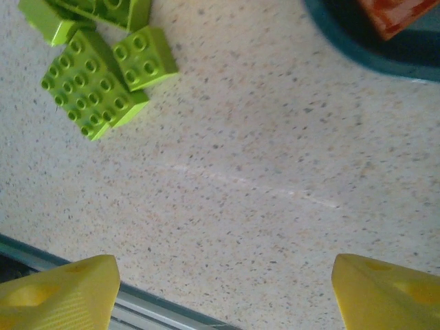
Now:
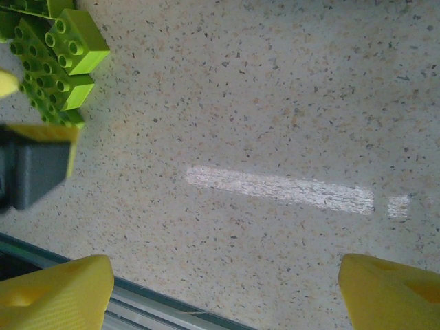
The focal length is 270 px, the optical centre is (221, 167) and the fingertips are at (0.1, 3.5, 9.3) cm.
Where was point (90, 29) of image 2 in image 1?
[165, 48]
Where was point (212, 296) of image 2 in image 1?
[234, 311]
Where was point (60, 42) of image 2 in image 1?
[131, 58]
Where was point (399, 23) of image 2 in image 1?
out of view
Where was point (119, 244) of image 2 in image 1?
[140, 254]
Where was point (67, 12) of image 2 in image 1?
[148, 31]
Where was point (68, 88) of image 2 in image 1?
[126, 106]
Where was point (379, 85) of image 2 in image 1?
out of view
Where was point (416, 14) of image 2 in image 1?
out of view
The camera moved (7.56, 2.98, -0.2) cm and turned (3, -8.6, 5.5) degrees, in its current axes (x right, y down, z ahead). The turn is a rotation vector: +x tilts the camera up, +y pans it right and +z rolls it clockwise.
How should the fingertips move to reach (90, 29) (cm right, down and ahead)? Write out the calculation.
In image 1: (165, 48)
Lens distortion: small
Without the rotation = (165, 48) rotated by (-3, 8.6, -5.5) degrees = (197, 71)
Disparity in x = 197 - 90 = 107 px
Pixels from centre = 197 - 221 = -24 px
Depth = (focal length × move right - pixels from centre × move ahead) / disparity = (270 × 7.56 - (-24) × (-0.2)) / 107 = (2041.2 - 4.8) / 107 = 2036.4 / 107 = 19.0 cm
Right of the camera ≈ -9.4 cm
Down from the camera ≈ -9.8 cm
From the fingertips = (right, down, depth) - fingertips = (-9.4, -9.8, 19.0) - (0.1, 3.5, 9.3) = (-9.5, -13.3, 9.7) cm
Is that point where the fingertips would close? no
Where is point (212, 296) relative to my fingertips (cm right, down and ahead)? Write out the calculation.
In image 1: (234, 311)
Lens distortion: small
Without the rotation = (234, 311) rotated by (-3, 8.6, -5.5) degrees = (292, 329)
Disparity in x = 292 - 212 = 80 px
Pixels from centre = 292 - 221 = 71 px
Depth = (focal length × move right - pixels from centre × move ahead) / disparity = (270 × 7.56 - 71 × (-0.2)) / 80 = (2041.2 - (-14.2)) / 80 = 2055.4 / 80 = 25.7 cm
Right of the camera = (x - centre x) × depth / focal length = (212 - 221) × 25.7 / 270 = -0.9 cm
Down from the camera = (y - centre y) × depth / focal length = (296 - 167) × 25.7 / 270 = 12.3 cm
From the fingertips = (right, down, depth) - fingertips = (-0.9, 12.3, 25.7) - (0.1, 3.5, 9.3) = (-1.0, 8.8, 16.4) cm
Is that point where the fingertips would close? no
